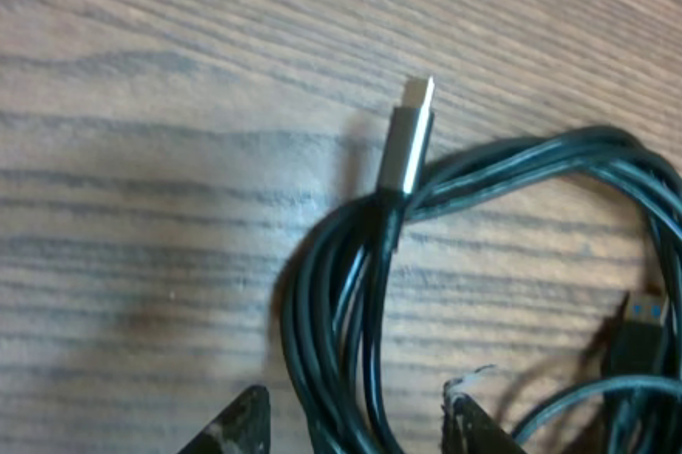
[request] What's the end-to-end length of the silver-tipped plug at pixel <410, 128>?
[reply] Approx. 2.9 cm
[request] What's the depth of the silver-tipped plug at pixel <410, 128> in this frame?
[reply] Approx. 12.3 cm
